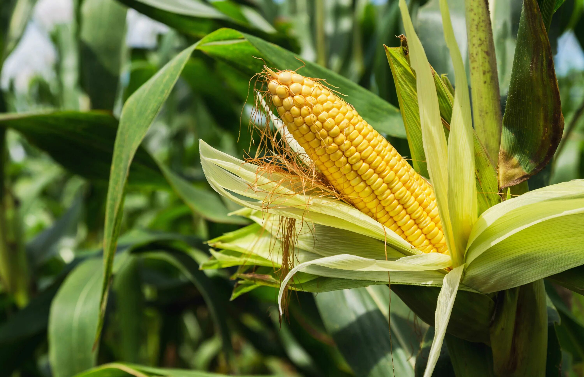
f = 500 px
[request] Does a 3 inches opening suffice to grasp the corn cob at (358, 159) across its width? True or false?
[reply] True.
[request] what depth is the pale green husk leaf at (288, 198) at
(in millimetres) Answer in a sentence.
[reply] From the viewpoint of this photo, the pale green husk leaf at (288, 198) is 323 millimetres away.
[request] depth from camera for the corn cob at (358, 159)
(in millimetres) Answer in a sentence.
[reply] In this image, the depth of the corn cob at (358, 159) is roughly 310 millimetres.
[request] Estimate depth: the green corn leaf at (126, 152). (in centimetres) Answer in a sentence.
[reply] The green corn leaf at (126, 152) sits 35.4 centimetres from the camera.
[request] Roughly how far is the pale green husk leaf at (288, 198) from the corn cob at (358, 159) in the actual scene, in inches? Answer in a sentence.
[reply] The Euclidean distance from the pale green husk leaf at (288, 198) to the corn cob at (358, 159) measures 2.0 inches.
